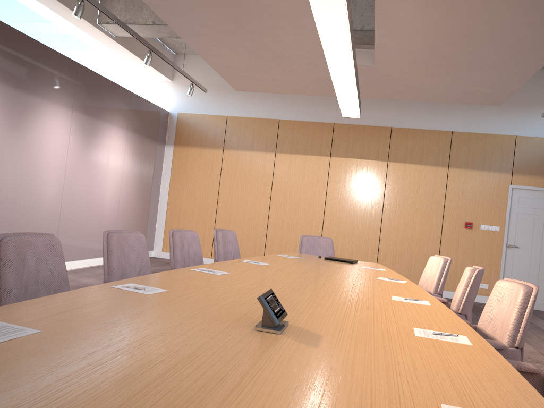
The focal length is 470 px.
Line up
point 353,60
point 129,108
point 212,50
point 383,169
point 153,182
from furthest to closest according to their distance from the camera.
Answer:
point 153,182 > point 383,169 > point 129,108 > point 212,50 > point 353,60

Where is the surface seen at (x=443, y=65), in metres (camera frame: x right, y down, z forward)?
(1.97, -1.59, 5.41)

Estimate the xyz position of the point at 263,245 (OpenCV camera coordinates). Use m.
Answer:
(-0.16, 0.82, 9.31)

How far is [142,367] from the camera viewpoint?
1297 mm

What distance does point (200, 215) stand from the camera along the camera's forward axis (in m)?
9.61

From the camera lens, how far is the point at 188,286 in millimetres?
2617

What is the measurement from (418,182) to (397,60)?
3782 millimetres

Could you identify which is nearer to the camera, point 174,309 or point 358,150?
point 174,309

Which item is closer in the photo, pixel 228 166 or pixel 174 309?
pixel 174 309

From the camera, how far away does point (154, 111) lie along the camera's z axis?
921 centimetres

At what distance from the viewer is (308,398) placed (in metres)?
1.21

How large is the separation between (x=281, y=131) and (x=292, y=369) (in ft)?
26.7

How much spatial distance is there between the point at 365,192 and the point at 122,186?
4466mm

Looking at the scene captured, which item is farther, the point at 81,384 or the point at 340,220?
the point at 340,220

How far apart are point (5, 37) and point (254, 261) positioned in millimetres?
4034

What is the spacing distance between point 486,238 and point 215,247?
18.4 ft

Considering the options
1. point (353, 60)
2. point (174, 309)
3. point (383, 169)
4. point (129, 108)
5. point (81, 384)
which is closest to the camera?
point (81, 384)

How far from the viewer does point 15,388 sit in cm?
108

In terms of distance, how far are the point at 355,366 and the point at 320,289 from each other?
153 cm

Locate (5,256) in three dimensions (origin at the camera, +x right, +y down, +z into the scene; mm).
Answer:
(-1305, 259, 2308)

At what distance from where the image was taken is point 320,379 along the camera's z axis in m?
1.37

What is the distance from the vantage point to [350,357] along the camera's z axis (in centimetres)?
161

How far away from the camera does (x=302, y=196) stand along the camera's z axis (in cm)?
918
